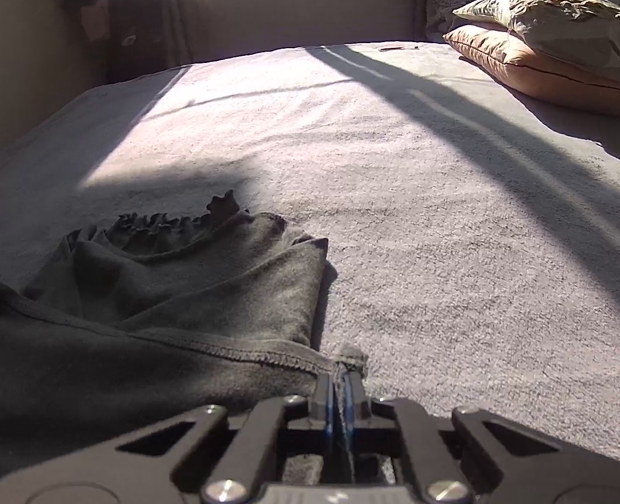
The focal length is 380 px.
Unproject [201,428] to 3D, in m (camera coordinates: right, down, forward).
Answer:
(-0.024, 0.038, 0.074)

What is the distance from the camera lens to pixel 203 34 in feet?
7.062

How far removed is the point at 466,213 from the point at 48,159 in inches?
34.05

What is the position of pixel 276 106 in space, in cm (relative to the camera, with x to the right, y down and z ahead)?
(-6.2, -25.6, 63.0)

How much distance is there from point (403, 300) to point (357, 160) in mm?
208

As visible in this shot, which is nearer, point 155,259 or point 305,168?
point 155,259

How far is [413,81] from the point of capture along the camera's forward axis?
67.5 cm

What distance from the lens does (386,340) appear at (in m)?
0.204

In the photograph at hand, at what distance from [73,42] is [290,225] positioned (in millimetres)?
2570

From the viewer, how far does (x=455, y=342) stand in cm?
19.5

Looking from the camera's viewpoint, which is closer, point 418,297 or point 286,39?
point 418,297

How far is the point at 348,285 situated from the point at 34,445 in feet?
0.721

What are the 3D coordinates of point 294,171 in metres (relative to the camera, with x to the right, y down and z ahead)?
(-0.017, -0.084, 0.387)

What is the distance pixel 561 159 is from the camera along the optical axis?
35.5 centimetres

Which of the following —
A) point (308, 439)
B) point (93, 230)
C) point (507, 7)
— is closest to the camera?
point (308, 439)

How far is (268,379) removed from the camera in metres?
0.162

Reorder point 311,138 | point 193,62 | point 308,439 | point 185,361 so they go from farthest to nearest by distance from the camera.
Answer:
1. point 193,62
2. point 311,138
3. point 185,361
4. point 308,439

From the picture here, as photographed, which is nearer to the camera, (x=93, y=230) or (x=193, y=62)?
(x=93, y=230)

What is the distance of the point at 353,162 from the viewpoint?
1.265 ft

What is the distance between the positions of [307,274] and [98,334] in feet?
0.462

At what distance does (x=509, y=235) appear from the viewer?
10.15 inches

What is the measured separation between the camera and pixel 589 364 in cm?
16.1

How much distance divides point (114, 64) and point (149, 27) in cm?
32.6
